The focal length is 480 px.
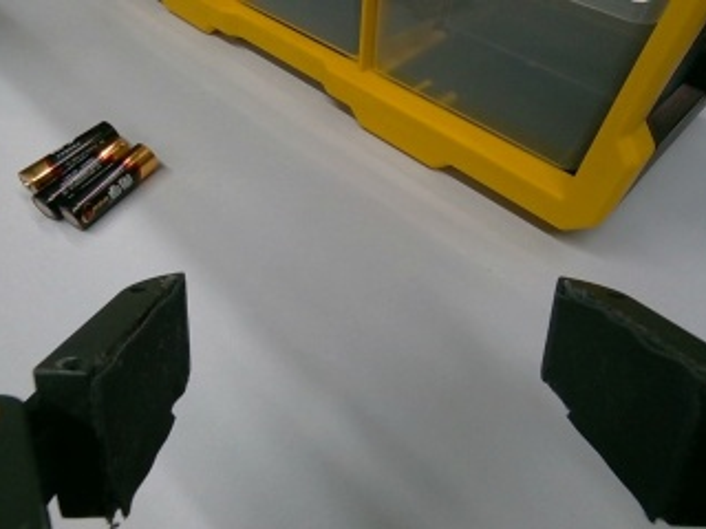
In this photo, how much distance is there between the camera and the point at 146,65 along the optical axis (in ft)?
0.97

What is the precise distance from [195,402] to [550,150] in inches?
6.76

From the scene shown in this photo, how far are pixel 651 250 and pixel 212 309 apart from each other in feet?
0.61

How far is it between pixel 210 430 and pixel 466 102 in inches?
6.89

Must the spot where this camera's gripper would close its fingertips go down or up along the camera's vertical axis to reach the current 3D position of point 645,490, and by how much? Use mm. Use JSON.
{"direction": "down", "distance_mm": 28}

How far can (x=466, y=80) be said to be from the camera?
21.5cm

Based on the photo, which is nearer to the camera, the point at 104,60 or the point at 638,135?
the point at 638,135

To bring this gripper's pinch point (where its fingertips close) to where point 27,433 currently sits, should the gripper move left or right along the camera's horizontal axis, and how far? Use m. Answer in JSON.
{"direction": "left", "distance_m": 0.040}

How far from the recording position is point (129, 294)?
0.08 meters

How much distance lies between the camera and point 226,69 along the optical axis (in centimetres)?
29.4

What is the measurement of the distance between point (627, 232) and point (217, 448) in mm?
193

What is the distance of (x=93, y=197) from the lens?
208 millimetres

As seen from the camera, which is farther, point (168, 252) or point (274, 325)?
point (168, 252)

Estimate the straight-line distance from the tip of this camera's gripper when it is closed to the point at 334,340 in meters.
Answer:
0.07

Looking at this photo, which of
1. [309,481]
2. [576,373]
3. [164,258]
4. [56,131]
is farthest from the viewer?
[56,131]

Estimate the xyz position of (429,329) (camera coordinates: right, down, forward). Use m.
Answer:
(0.029, 0.025, 0.185)

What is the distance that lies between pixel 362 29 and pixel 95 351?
215 mm

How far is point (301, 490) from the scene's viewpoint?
0.15 metres

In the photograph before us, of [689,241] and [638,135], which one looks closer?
[638,135]

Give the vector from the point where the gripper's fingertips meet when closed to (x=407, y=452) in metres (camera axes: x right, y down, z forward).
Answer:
(0.016, 0.054, 0.043)

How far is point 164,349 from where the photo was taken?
8.2 centimetres

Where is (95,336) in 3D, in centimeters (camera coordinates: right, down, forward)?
(-3.9, 1.1, 6.9)

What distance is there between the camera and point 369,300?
19.2cm

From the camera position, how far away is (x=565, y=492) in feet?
0.49

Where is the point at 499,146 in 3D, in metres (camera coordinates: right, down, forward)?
(0.064, -0.052, 0.216)

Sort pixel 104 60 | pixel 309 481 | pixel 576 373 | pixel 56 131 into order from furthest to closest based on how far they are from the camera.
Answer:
1. pixel 104 60
2. pixel 56 131
3. pixel 309 481
4. pixel 576 373

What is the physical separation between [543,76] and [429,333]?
0.354ft
